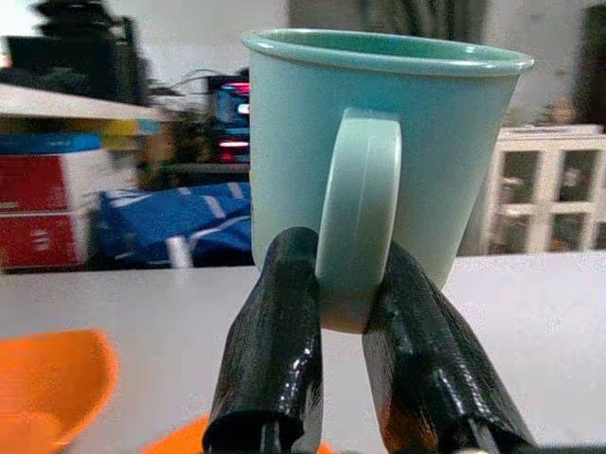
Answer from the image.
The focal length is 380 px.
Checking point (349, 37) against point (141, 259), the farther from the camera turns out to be point (141, 259).
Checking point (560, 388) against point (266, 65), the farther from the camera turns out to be point (560, 388).
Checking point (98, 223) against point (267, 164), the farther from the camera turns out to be point (98, 223).
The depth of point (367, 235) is 0.069m.
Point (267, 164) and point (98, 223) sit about 0.747m from each other.
